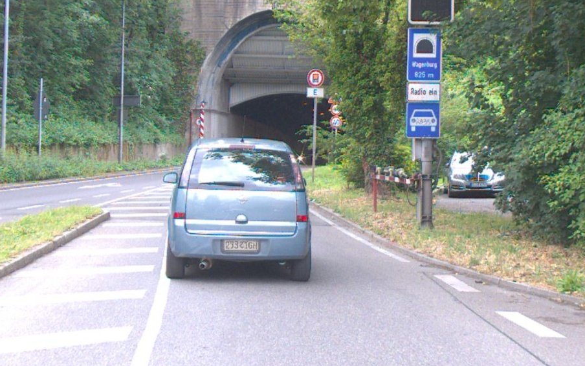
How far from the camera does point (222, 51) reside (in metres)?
74.6

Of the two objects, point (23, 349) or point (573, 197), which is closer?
point (23, 349)

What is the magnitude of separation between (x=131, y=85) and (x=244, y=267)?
52.9 m

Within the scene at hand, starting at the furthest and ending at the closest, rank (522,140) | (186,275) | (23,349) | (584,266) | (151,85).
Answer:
(151,85) → (522,140) → (584,266) → (186,275) → (23,349)

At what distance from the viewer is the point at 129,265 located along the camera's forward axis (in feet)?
43.5

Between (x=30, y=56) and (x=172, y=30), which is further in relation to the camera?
(x=172, y=30)

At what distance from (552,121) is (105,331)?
7609 millimetres

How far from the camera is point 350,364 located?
7647 millimetres

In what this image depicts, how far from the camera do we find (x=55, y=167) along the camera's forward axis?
3916cm

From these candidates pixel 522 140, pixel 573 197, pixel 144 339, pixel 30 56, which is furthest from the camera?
pixel 30 56

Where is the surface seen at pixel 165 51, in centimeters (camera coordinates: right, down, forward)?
(-887, -877, 7316)

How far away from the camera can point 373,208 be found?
23124 millimetres

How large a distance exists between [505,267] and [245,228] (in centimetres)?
385

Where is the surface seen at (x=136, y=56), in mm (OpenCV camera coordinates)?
(-8739, -6781, 58623)

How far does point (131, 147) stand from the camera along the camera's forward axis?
184 feet

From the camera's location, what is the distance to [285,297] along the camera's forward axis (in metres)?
10.9

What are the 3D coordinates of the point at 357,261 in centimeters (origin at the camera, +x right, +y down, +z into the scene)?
(91, 104, 1463)

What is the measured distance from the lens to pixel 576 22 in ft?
45.7

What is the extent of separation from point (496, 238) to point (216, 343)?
8.36 metres

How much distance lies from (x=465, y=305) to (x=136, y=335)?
398 cm

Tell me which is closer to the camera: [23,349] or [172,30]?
[23,349]

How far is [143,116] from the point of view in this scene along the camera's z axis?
209 ft

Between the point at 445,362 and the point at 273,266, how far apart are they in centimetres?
434
